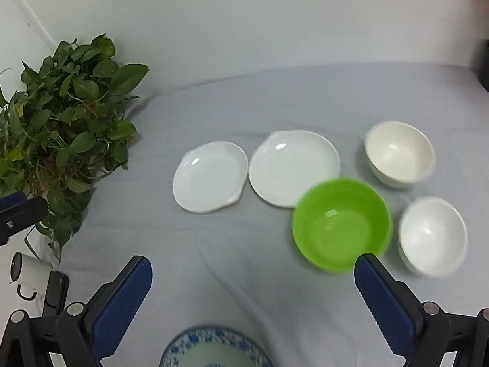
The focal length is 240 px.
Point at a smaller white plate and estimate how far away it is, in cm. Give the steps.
Position in the image: (210, 177)
Edge pixels: (173, 190), (248, 163)
Span in pixels = √((248 − 173)² + (190 − 163)²) = 80 px
Physical span ≈ 15.0 cm
Distance = focal length × physical span / span in pixels = 240 × 15.0 / 80 = 45.0 cm
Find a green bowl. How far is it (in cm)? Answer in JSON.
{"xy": [342, 220], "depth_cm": 32.2}
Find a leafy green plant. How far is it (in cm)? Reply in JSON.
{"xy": [65, 134], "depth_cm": 46.3}
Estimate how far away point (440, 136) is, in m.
0.339
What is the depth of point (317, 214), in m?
0.325
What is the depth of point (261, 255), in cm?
33.6
